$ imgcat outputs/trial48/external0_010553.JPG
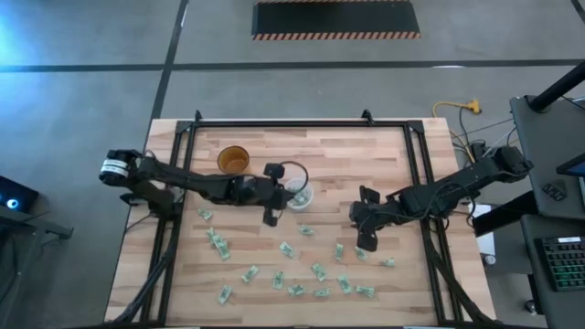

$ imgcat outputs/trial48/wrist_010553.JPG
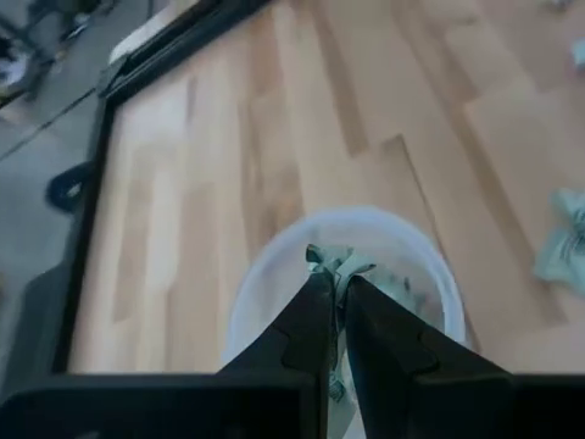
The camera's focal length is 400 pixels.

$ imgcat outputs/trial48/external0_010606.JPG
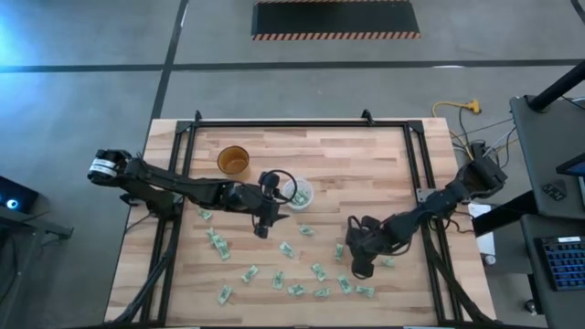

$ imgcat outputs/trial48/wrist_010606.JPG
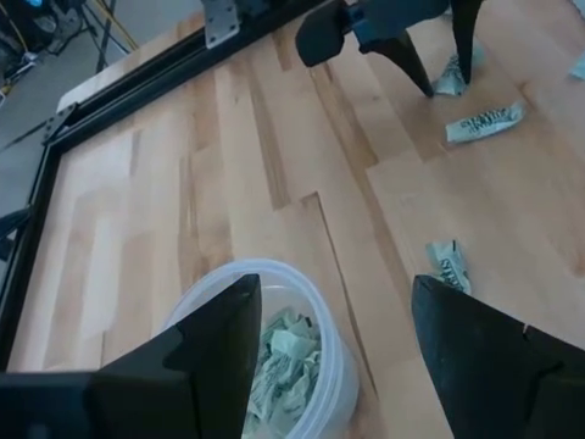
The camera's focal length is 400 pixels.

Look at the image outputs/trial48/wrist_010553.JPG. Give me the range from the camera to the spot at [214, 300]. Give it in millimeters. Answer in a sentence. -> It's 316mm away.
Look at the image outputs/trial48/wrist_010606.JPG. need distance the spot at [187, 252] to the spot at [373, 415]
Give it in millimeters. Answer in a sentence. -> They're about 220mm apart.
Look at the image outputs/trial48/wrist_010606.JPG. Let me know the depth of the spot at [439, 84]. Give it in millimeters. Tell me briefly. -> 333mm.
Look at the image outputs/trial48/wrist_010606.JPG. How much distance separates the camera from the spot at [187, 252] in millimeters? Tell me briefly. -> Depth: 370mm.
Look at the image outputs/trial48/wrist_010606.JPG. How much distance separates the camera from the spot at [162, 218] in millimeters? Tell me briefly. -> About 412mm.
